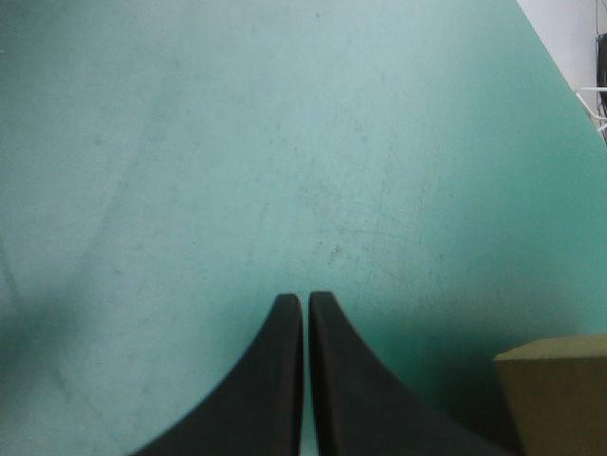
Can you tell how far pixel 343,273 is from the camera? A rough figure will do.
roughly 10 inches

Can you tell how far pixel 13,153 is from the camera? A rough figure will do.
roughly 6 inches

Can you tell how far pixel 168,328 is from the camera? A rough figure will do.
roughly 7 inches

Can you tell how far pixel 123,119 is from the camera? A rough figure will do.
roughly 7 inches

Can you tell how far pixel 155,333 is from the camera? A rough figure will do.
roughly 7 inches

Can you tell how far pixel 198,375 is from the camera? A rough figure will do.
roughly 7 inches

